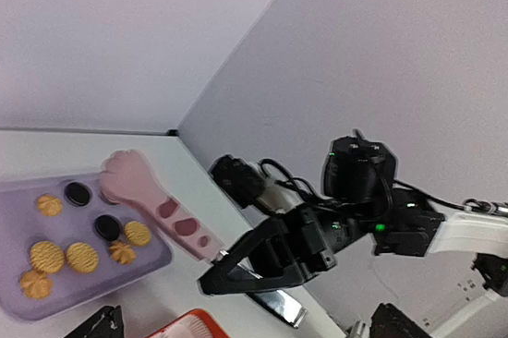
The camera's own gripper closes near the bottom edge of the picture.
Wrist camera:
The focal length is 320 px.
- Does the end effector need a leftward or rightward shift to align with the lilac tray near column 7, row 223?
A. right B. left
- B
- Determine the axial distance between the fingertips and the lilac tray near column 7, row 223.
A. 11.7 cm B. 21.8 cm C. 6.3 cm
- B
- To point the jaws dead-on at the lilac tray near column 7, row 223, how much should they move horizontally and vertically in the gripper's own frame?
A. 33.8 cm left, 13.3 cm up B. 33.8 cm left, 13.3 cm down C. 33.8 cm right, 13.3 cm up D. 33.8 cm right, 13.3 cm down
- B
